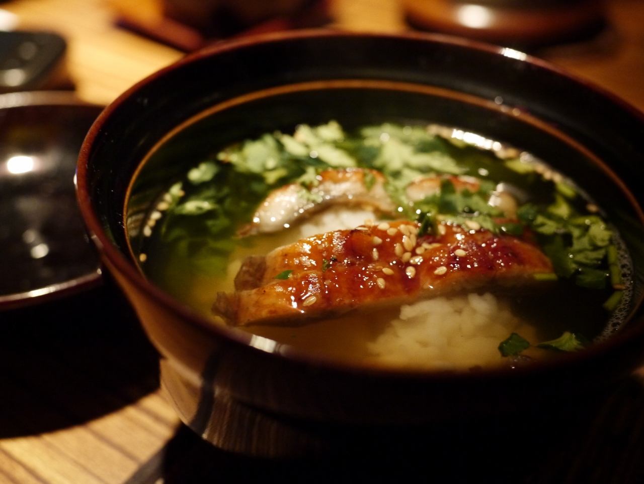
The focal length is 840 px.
Question: What is the longest dimension of the glazed fish piece at (375, 272)? (in inches) Answer in a sentence.
Answer: I make the glazed fish piece at (375, 272) about 2.7 inches.

